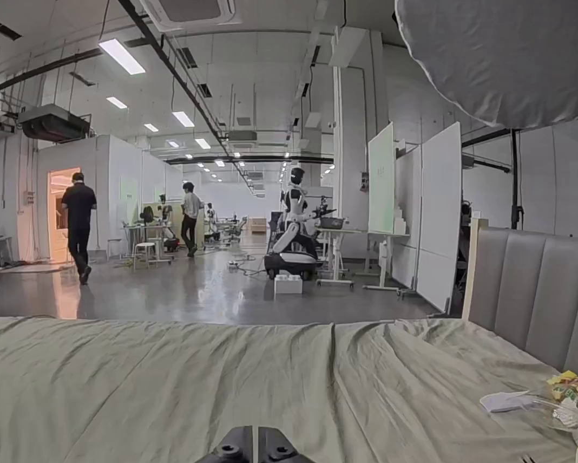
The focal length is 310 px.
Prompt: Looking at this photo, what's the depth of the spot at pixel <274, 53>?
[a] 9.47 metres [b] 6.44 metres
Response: b

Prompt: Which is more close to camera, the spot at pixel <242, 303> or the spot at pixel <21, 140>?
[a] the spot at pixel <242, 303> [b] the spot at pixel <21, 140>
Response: a

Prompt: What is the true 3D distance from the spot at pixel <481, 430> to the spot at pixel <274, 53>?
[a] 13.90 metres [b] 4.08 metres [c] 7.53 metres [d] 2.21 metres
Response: c

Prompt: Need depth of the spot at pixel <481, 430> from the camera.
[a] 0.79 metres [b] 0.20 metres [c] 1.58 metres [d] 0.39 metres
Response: d

